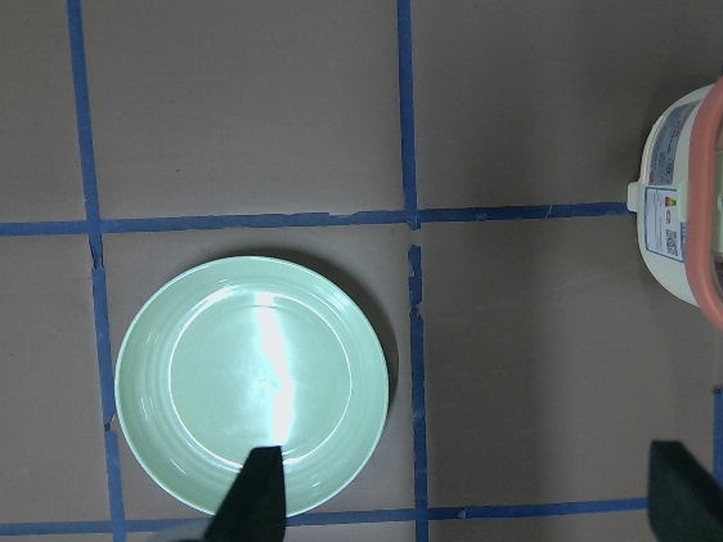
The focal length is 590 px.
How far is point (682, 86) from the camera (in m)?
0.454
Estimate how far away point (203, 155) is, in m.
0.452
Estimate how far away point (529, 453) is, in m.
0.483
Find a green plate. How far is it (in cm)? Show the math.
Position in the image: (252, 384)
Endpoints: (114, 381), (388, 390)
Size in the image = √((388 − 114)² + (390 − 381)²) = 274 px
Real size ≈ 20.8 cm
Distance = focal length × real size ÷ size in the image = 590 × 20.8 ÷ 274 = 44.8 cm
